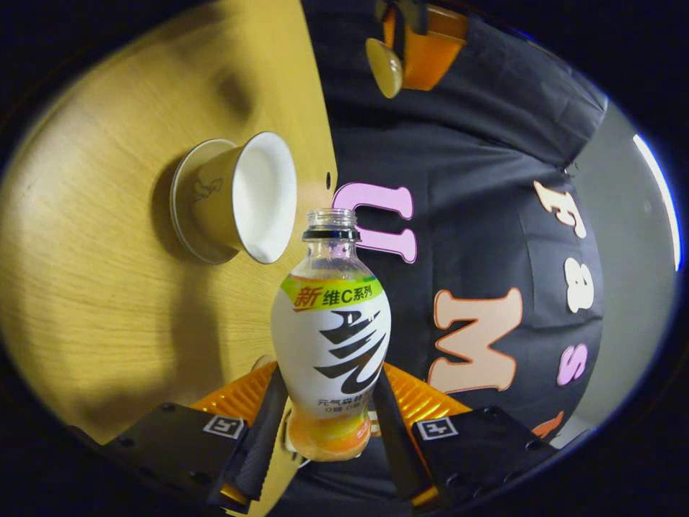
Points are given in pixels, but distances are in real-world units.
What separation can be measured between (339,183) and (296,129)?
42.7 cm

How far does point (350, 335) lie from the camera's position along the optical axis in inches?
3.36

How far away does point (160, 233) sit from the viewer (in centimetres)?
13.6

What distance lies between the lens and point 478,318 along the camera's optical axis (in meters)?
0.556

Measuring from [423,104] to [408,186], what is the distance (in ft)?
1.370

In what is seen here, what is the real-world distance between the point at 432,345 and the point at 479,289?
238 millimetres

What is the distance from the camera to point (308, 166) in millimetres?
505

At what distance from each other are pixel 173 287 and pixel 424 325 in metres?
0.592

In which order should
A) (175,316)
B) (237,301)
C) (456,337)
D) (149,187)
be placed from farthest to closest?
(456,337) → (237,301) → (175,316) → (149,187)

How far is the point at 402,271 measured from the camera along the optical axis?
0.661m

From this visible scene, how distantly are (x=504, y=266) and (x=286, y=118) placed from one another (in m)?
0.757

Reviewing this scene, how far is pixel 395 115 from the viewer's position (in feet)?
2.452

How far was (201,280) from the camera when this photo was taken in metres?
0.191

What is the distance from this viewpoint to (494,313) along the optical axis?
0.552m

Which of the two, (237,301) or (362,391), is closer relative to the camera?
(362,391)

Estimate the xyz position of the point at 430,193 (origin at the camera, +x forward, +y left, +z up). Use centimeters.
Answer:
(75.5, -31.1, 26.6)

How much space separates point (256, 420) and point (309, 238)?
9.6 centimetres

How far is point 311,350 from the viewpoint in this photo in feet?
0.279

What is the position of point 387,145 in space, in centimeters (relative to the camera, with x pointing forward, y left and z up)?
(80.5, -17.8, 51.6)

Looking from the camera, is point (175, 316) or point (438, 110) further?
point (438, 110)

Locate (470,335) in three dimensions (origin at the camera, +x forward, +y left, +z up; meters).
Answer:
(0.538, -0.357, -0.242)

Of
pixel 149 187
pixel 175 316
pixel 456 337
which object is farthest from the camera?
pixel 456 337

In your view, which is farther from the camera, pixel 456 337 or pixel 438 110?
pixel 438 110
